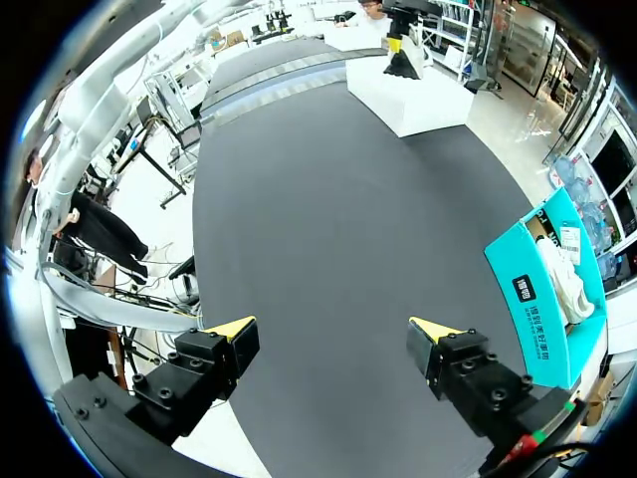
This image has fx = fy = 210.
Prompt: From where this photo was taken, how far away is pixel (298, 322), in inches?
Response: 15.8 in.

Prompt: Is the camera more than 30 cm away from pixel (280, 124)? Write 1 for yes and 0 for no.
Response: 1

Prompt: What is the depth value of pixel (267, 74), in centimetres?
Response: 91.1 cm.

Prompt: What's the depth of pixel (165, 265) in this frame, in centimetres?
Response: 139.8 cm.

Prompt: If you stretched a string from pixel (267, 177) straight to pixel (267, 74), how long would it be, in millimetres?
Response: 950 mm.

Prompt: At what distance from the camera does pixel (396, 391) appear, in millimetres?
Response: 324 mm.

